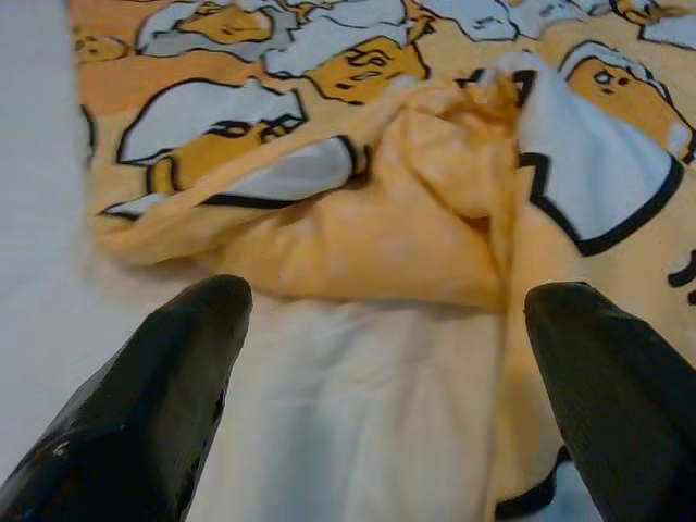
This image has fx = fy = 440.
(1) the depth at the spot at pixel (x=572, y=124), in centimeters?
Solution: 19.9 centimeters
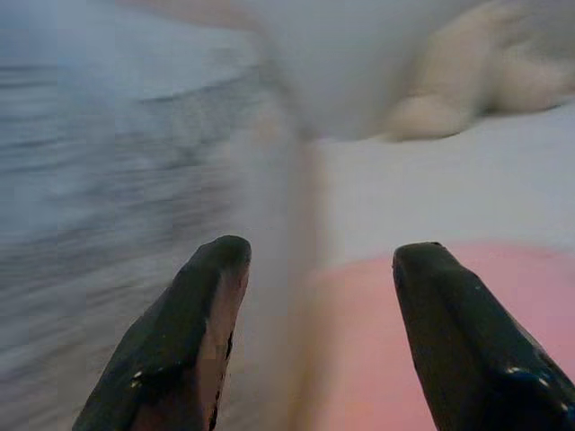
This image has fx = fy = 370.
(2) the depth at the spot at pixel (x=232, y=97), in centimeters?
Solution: 49.9 centimeters
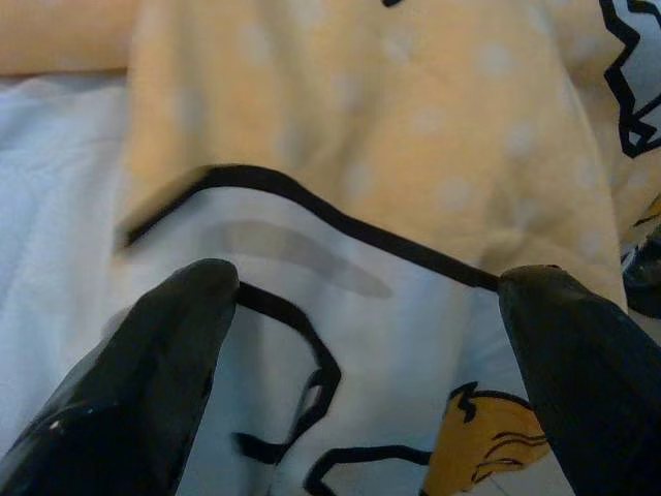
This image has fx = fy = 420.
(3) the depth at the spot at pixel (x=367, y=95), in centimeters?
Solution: 12.8 centimeters
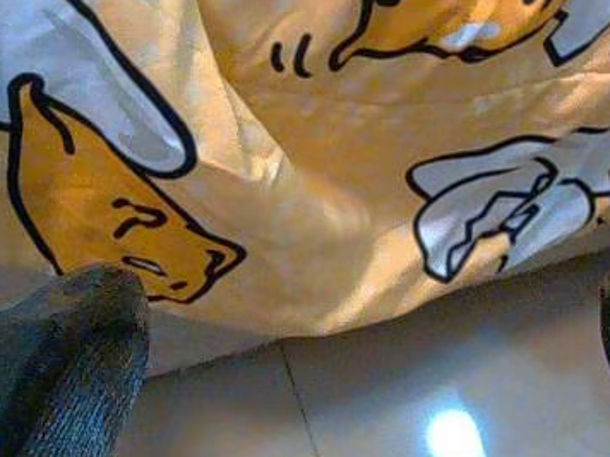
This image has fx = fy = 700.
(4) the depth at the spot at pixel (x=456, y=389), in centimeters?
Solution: 81.9 centimeters
